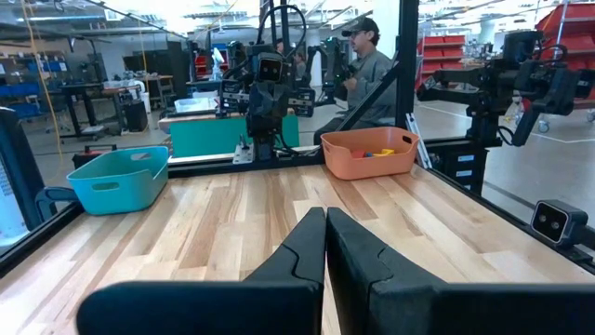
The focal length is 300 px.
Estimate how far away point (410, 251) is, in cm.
40.3
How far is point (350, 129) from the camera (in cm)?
78.6
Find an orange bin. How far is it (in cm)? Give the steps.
Pixel: (366, 163)
Edges: (325, 158), (416, 147)
Span in pixels = sqrt((416 - 325)**2 + (158 - 147)**2) = 92 px
Real span ~ 20.0 cm
Distance = focal length * real span / span in pixels = 300 * 20.0 / 92 = 65.2 cm
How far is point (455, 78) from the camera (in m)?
0.792
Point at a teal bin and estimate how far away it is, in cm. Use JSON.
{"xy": [117, 181], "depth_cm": 53.4}
